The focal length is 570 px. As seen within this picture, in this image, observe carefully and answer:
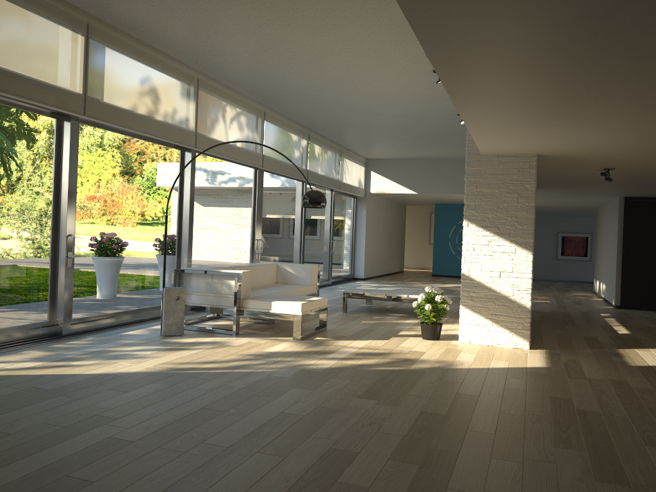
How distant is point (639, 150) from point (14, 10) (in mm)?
5551

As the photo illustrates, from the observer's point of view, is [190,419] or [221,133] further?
[221,133]

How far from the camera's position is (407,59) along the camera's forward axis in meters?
6.32

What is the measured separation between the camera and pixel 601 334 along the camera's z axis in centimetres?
685

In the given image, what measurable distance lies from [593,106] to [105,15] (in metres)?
4.34

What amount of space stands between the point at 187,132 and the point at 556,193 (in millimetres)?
6282

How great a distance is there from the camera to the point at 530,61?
9.24ft

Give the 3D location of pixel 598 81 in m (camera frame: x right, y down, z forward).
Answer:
(1.48, -0.86, 3.11)

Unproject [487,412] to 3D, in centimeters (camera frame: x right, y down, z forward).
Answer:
(98, 107, 350)

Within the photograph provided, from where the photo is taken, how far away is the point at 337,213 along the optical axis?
43.1ft

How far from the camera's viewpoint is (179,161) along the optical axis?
7.07 meters

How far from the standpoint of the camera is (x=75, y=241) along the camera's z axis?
18.1 feet

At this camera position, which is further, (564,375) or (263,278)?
(263,278)

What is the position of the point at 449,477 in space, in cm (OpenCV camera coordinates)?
(54, 106, 251)

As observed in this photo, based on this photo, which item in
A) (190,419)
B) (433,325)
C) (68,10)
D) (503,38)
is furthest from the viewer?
(433,325)

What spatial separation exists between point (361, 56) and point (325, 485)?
494 cm

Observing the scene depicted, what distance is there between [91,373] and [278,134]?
6035 mm

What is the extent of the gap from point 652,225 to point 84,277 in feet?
29.6

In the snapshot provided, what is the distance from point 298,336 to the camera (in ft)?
18.6

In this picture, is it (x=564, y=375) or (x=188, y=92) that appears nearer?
(x=564, y=375)

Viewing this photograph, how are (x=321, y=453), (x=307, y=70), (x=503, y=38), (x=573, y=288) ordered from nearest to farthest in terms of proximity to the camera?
(x=503, y=38) → (x=321, y=453) → (x=307, y=70) → (x=573, y=288)

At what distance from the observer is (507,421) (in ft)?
11.0

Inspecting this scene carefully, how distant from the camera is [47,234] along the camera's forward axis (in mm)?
5304
